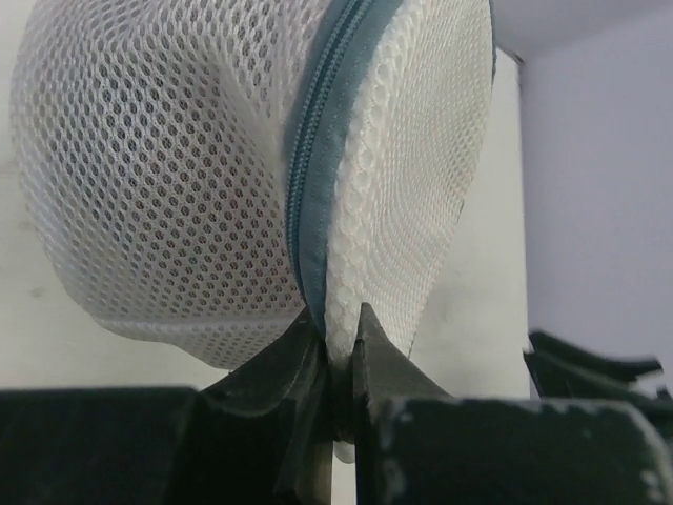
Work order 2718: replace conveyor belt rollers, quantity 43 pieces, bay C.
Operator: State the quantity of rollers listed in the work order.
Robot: 43 pieces
Operator: please estimate depth for the point at <141, 376>
A rough figure will do. Don't use digits.
Robot: Thirty-six centimetres.
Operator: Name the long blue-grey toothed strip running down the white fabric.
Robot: a zip
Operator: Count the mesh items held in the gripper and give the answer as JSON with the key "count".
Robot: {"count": 1}
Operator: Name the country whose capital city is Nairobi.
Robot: Kenya
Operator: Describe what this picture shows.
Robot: A black gripper pinches a white mesh bag with a blue-grey zip, above a pale surface.
